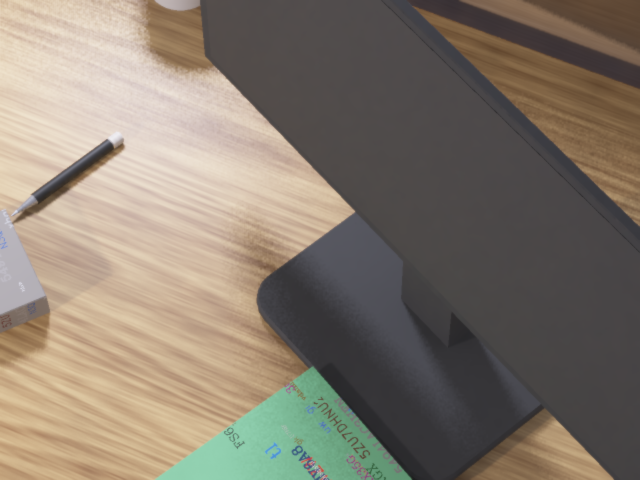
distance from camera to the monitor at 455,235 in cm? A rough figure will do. 161
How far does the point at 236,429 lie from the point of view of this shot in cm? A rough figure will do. 175
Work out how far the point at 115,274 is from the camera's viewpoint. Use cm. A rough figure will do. 183
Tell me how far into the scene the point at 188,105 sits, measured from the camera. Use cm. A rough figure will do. 191
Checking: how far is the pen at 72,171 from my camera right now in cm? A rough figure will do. 187
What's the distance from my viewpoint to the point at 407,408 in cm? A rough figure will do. 177
